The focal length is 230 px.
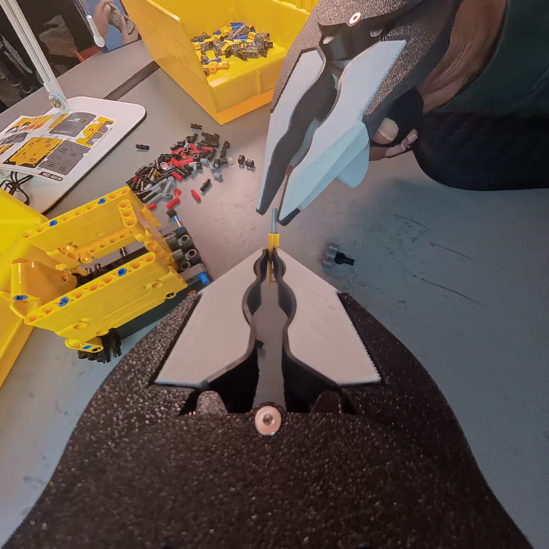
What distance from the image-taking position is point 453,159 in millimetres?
217

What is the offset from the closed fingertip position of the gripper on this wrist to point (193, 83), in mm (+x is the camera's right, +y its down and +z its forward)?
(-103, -228, 140)

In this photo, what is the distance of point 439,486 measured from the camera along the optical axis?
4.3cm

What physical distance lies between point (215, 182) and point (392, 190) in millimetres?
187

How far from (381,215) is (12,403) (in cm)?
33.4

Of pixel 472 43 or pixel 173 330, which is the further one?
pixel 472 43

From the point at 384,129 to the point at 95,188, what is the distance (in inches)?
12.09

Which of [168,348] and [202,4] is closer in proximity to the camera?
[168,348]

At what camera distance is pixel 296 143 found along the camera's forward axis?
147 mm

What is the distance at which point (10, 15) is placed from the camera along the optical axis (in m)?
0.250

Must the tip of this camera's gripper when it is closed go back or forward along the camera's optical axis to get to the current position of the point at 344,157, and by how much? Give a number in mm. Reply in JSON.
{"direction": "back", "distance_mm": 28}

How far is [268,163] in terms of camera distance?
142 millimetres

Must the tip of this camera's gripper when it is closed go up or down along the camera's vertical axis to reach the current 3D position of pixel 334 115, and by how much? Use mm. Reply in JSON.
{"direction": "up", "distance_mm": 71}

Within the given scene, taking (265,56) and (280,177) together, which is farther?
(265,56)

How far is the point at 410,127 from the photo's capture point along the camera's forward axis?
143 millimetres

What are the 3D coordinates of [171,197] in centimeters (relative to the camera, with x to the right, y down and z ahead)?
(-11.3, -8.4, 25.2)

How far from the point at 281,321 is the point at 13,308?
6.23 inches

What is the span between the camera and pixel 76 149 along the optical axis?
0.972 feet

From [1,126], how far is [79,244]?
1.312 feet

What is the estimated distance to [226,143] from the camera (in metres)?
0.278

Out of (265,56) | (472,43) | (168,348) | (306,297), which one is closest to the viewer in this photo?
(168,348)

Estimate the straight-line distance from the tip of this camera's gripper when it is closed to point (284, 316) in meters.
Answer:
0.057

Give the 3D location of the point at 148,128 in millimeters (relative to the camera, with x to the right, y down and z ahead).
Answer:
(-174, -202, 318)

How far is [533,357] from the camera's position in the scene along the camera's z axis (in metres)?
0.153

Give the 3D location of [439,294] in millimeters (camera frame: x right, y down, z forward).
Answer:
(128, 15, 178)

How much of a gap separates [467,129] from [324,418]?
1.023ft

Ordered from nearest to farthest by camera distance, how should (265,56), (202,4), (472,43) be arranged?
(472,43)
(265,56)
(202,4)
